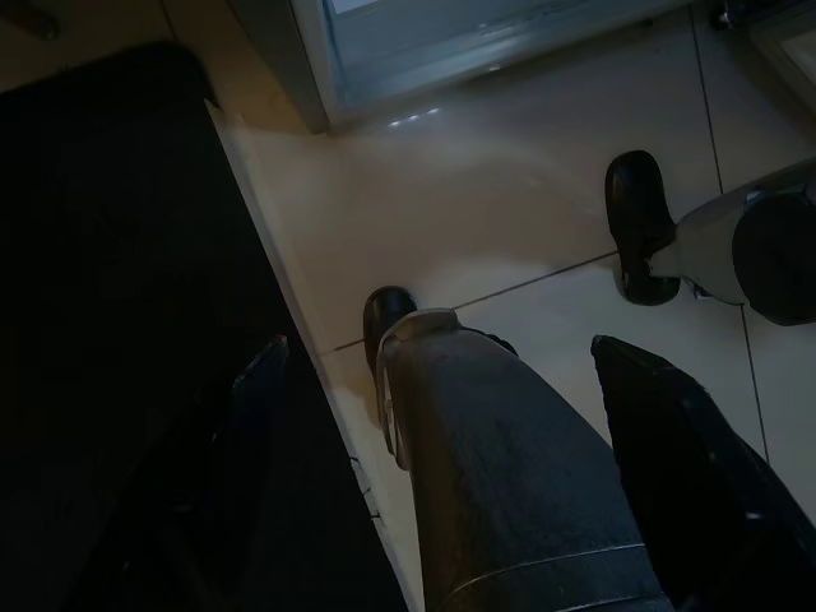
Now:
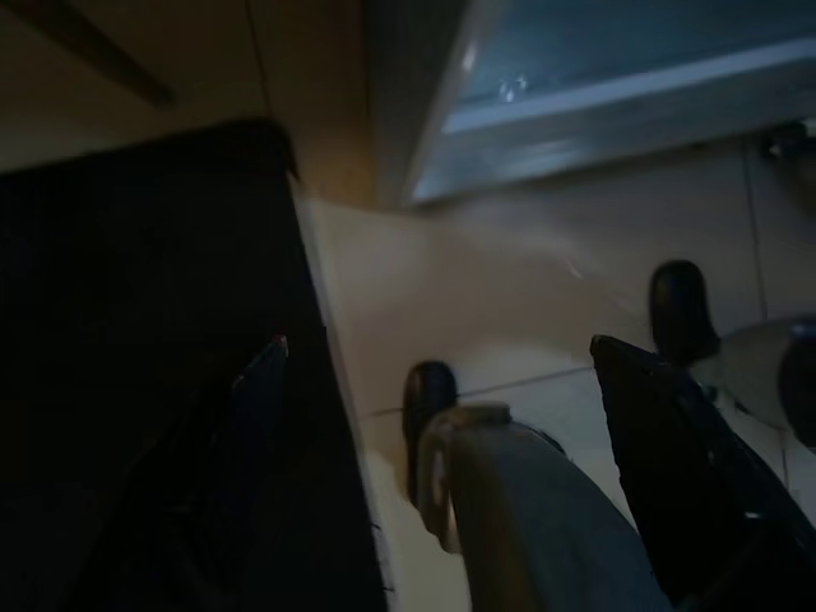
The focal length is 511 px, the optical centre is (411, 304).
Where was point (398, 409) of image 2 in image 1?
[360, 341]
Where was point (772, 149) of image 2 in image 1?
[722, 17]
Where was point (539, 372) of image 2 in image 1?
[500, 286]
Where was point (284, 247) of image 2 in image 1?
[214, 185]
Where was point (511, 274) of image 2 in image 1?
[460, 186]
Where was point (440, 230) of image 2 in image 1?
[379, 147]
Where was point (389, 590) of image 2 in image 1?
[376, 518]
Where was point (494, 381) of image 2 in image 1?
[454, 300]
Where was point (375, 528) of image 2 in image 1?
[353, 460]
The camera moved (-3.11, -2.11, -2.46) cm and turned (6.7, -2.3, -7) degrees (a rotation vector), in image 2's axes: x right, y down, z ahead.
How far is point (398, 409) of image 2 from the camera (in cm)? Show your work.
In image 1: (360, 341)
Lens distortion: small
Without the rotation = (360, 341) rotated by (-6.7, 2.3, 7) degrees = (372, 396)
Parallax in x = 372 - 398 = -26 px
Pixels from centre = 372 - 411 = -39 px
Depth = (focal length × move right - pixels from centre × move ahead) / parallax = (511 × (-3.11) - (-39) × (-2.46)) / (-26) = (-1589.21 - 95.94) / (-26) = -1685.15 / (-26) = 64.8 cm
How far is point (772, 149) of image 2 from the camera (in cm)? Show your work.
In image 1: (722, 17)
Lens distortion: small
Without the rotation = (722, 17) rotated by (-6.7, 2.3, 7) degrees = (762, 124)
Parallax in y = 124 - 149 = -25 px
Pixels from centre = 124 - 304 = -180 px
Depth = (focal length × move down - pixels from centre × move ahead) / parallax = (511 × (-2.11) - (-180) × (-2.46)) / (-25) = (-1078.21 - 442.8) / (-25) = -1521.01 / (-25) = 60.8 cm
